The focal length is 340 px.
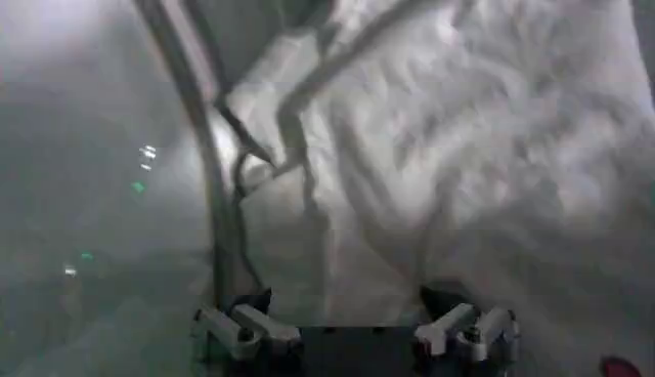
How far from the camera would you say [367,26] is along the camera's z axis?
0.176 metres

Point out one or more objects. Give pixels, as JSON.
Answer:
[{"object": "clothes", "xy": [430, 155]}]

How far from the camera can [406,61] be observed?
0.611 feet

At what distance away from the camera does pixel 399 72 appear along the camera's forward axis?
18.7 cm
